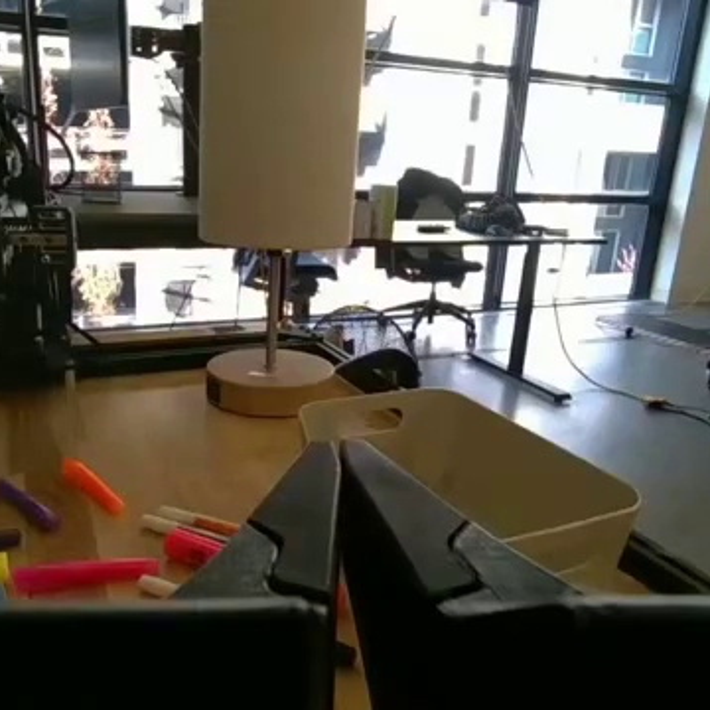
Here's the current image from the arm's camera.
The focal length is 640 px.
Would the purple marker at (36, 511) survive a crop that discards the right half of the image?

Yes

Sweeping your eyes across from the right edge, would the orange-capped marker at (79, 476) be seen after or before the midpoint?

After

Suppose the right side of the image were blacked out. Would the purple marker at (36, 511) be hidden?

No

